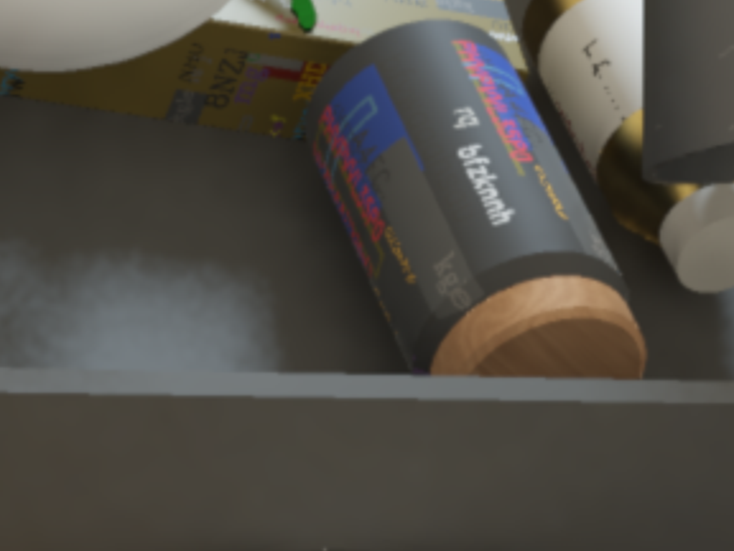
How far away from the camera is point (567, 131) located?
3.592 ft

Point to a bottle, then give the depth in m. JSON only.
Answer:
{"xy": [607, 123], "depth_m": 1.052}

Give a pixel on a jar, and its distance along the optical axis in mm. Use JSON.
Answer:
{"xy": [467, 213], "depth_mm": 955}

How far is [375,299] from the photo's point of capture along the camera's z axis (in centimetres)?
100.4

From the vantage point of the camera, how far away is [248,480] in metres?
0.865

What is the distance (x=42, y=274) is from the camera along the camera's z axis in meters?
0.964

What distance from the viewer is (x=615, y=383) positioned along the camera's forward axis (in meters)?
0.893

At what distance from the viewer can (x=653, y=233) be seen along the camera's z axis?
3.431 feet

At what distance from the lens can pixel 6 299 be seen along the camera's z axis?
0.952 metres
